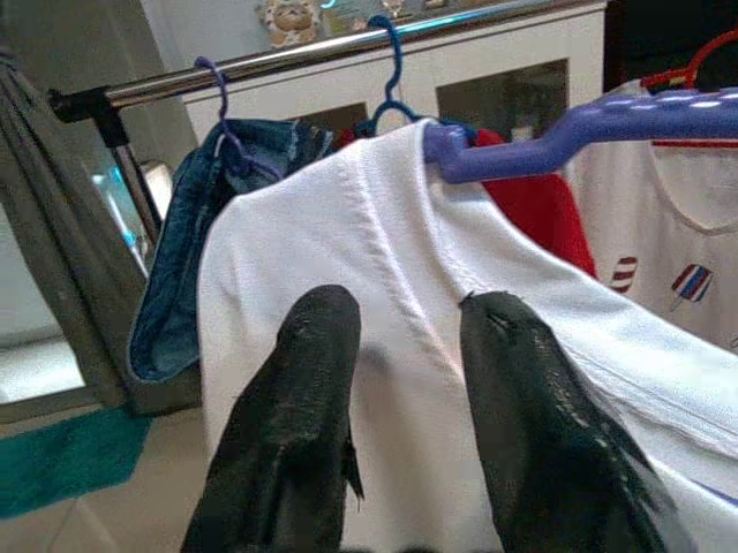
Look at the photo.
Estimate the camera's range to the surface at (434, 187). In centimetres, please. 14.2
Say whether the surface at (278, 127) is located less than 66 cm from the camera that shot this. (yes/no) yes
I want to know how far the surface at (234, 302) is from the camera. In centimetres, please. 14.3
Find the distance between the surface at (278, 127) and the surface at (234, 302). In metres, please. 0.322
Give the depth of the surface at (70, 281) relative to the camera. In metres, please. 1.070
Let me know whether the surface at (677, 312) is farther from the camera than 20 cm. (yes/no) yes
